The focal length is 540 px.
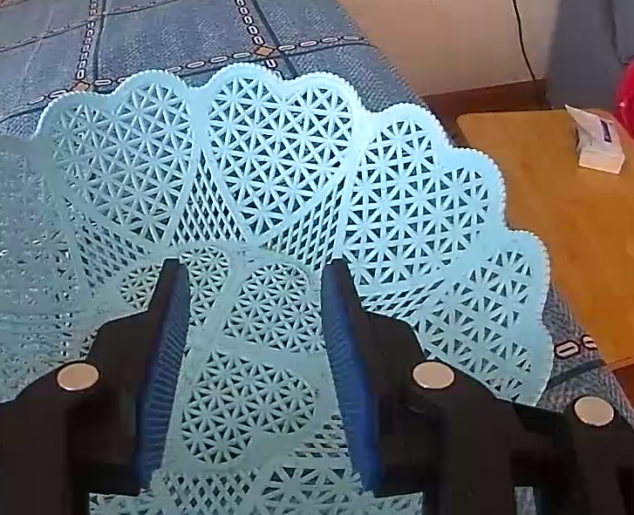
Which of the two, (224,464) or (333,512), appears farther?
(224,464)

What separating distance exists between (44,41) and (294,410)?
373 mm

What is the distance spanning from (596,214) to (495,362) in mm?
824

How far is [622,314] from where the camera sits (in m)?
0.719

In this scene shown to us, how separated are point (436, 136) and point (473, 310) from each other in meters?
0.071

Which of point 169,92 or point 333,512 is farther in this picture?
point 169,92

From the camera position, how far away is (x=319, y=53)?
33.9 cm

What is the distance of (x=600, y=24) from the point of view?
1.175m

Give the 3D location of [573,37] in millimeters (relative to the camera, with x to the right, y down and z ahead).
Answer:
(741, -570, 1294)

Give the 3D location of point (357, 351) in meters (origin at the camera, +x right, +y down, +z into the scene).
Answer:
(0.007, 0.017, 0.094)

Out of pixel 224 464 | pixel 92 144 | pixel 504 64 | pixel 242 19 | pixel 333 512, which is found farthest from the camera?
pixel 504 64

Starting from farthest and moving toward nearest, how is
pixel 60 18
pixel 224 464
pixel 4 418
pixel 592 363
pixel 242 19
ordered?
pixel 60 18 > pixel 242 19 > pixel 592 363 > pixel 224 464 > pixel 4 418

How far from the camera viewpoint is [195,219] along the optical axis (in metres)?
0.234

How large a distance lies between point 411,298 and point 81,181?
146 mm

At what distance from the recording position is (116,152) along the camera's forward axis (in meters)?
0.224

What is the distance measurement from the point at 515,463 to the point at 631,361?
0.752 m

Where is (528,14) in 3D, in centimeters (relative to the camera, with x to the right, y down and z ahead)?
(62.2, -64.9, 132.1)

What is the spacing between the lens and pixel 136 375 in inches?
3.26

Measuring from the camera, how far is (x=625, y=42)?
1.119 meters

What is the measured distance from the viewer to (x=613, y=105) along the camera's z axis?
1.220m

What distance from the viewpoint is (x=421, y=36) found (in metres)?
1.298

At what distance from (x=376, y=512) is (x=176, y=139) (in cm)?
17.8

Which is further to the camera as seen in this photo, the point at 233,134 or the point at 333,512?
the point at 233,134
